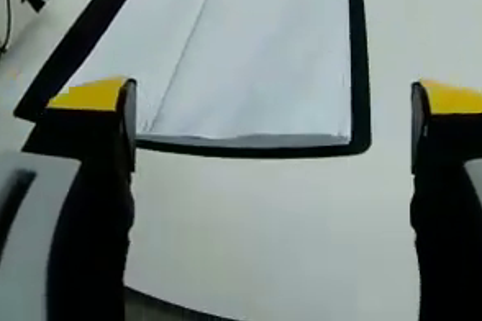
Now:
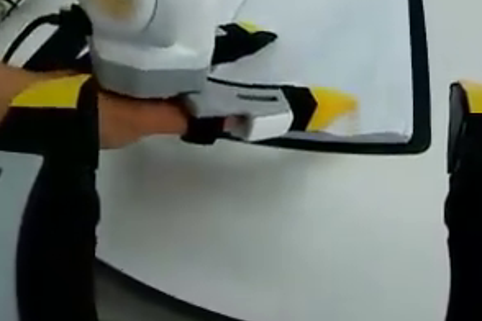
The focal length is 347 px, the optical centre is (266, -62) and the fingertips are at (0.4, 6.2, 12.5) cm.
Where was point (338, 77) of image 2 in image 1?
[286, 84]
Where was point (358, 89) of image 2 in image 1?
[304, 93]
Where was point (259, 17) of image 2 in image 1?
[214, 34]
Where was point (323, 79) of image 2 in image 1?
[273, 87]
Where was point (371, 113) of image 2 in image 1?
[312, 116]
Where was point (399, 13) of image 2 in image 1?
[340, 12]
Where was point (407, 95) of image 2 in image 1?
[347, 94]
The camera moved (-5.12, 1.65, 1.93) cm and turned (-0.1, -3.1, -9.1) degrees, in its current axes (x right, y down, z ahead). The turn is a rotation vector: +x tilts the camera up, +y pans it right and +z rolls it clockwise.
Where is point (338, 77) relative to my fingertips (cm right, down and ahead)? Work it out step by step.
Match in image 1: (286, 84)
Lens distortion: too large to triangulate
Depth by eye ≈ 26.4 cm
Right of the camera ≈ 5.9 cm
Down from the camera ≈ 11.4 cm
From the fingertips = (right, down, depth) - fingertips = (5.9, 11.4, 26.4) - (0.4, 6.2, 12.5) = (5.5, 5.2, 13.9) cm
If I closed now, would that point be between the fingertips? no
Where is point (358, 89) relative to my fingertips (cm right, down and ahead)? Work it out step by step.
Match in image 1: (304, 93)
Lens distortion: too large to triangulate
Depth by eye ≈ 24.7 cm
Right of the camera ≈ 7.2 cm
Down from the camera ≈ 11.8 cm
From the fingertips = (right, down, depth) - fingertips = (7.2, 11.8, 24.7) - (0.4, 6.2, 12.5) = (6.8, 5.6, 12.2) cm
If I closed now, would that point be between the fingertips? no
